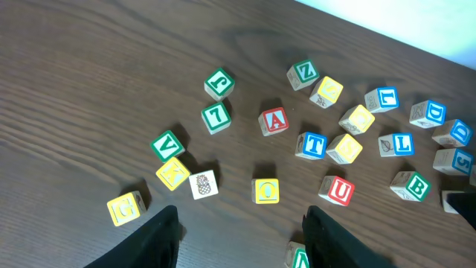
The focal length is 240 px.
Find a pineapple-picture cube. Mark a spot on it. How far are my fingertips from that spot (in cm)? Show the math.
Where the fingertips would meet: at (237, 219), depth: about 9.5 cm
Pineapple-picture cube: at (204, 186), depth: about 29.3 cm
Ahead = object depth - fingertip depth = 29.3 - 9.5 = 19.8 cm
Right of the fingertips: about -4.2 cm
Down from the fingertips: about 3.0 cm
Total distance = sqrt(ahead^2 + right^2 + down^2) = sqrt(19.8^2 + (-4.2)^2 + 3.0^2) = 20.5 cm
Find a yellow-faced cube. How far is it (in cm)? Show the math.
Location: (265, 186)
Edges: (252, 191), (278, 191)
Span in the image = 278 - 252 = 26 px
True span: about 3.3 cm
Depth = focal length * true span / span in the image = 240 * 3.3 / 26 = 30.5 cm
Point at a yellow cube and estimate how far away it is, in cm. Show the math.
Location: (172, 173)
Edges: (163, 182), (182, 165)
Span in the image = sqrt((182 - 163)^2 + (182 - 165)^2) = 25 px
True span: about 3.0 cm
Depth = focal length * true span / span in the image = 240 * 3.0 / 25 = 28.8 cm
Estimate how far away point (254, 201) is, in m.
0.306
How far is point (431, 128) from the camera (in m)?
0.378
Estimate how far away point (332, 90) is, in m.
0.335
